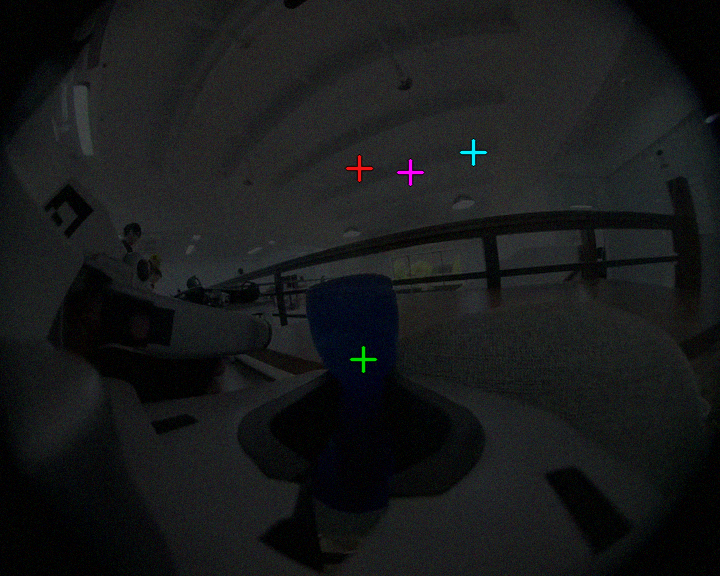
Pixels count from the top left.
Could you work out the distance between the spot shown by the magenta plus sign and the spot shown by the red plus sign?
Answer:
about 1.34 m
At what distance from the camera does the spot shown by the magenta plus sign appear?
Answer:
about 3.93 m
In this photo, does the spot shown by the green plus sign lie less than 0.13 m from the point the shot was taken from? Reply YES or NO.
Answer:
YES
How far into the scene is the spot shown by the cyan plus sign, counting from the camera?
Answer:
about 3.02 m
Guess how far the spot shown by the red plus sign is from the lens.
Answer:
about 3.85 m
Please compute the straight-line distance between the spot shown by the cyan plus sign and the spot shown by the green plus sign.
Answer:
about 5.16 m
